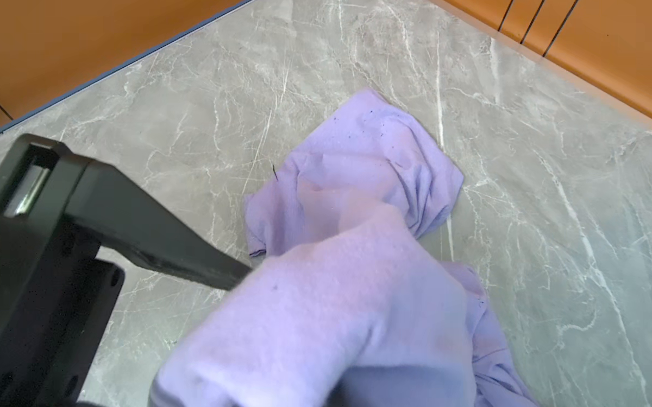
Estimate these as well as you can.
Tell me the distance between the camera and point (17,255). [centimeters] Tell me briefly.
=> About 9.6 cm from the camera.
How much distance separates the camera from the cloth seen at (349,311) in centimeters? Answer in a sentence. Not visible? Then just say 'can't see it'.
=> It's about 8.7 cm away.
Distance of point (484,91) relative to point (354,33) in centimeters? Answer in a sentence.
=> I'd say 19.5 cm.
